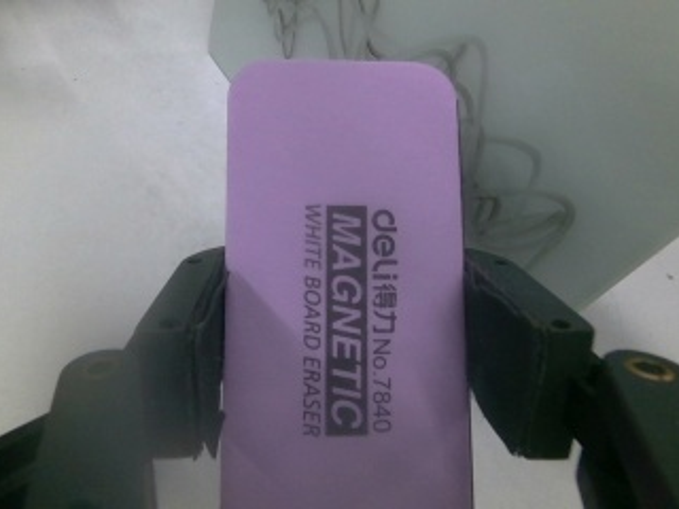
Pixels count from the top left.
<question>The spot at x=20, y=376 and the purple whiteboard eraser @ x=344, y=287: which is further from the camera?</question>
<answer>The spot at x=20, y=376 sits farther back.</answer>
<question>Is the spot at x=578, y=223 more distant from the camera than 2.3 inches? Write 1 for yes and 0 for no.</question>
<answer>1</answer>
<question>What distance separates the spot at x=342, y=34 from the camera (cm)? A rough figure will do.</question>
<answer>It's about 16 centimetres away.</answer>
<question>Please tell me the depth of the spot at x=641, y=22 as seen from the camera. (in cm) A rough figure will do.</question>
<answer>10 centimetres or so.</answer>
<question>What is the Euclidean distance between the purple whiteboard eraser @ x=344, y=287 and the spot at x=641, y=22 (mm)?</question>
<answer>My estimate is 80 millimetres.</answer>
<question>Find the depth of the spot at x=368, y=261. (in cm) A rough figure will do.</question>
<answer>It's roughly 8 centimetres from the lens.</answer>
